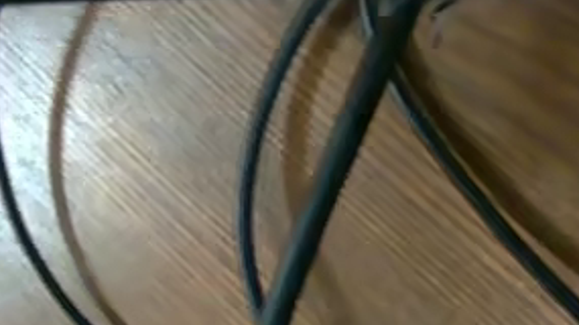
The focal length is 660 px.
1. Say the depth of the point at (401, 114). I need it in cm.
Around 14 cm.
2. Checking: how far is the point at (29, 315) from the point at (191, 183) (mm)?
Around 76 mm.
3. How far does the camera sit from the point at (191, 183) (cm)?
Around 16 cm.
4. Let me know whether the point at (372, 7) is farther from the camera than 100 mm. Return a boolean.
True
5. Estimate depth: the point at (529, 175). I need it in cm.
Around 13 cm.
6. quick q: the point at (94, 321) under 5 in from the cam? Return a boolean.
False
